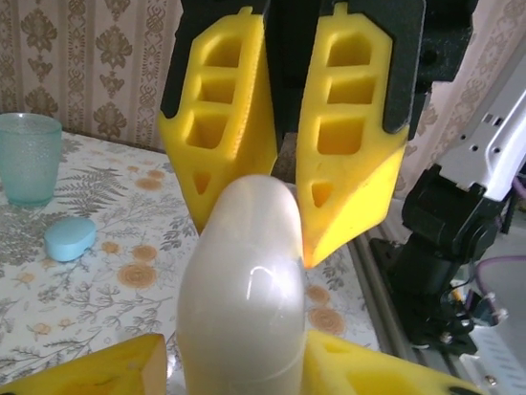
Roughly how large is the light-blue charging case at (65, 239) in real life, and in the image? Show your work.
True size: about 5.0 cm
Edges: (44, 239), (95, 239)
Size in the image = 95 - 44 = 51 px
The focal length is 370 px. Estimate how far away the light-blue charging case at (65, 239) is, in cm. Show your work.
Distance from the camera = focal length * true size / size in the image = 370 * 5.0 / 51 = 36.3 cm
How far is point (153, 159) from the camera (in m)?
0.663
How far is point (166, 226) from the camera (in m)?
0.485
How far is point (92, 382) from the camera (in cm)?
6.8
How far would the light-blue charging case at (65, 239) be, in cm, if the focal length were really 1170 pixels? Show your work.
Distance from the camera = focal length * true size / size in the image = 1170 * 5.0 / 51 = 114.7 cm
